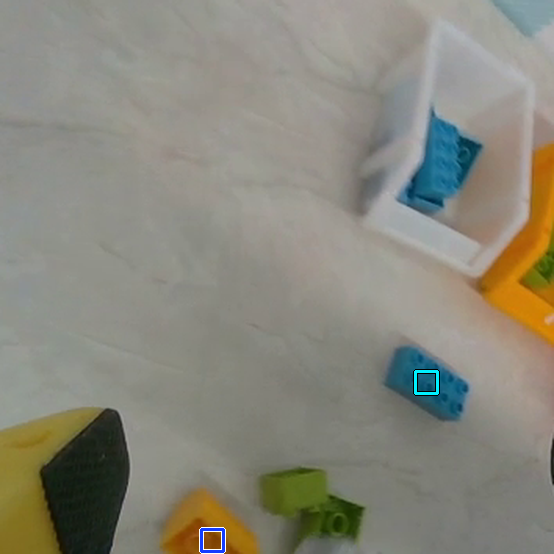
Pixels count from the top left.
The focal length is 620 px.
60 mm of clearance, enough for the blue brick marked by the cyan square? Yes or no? yes
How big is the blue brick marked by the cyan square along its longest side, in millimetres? 67 mm
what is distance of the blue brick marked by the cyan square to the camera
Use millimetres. 460 mm
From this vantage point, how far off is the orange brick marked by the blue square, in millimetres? 343 mm
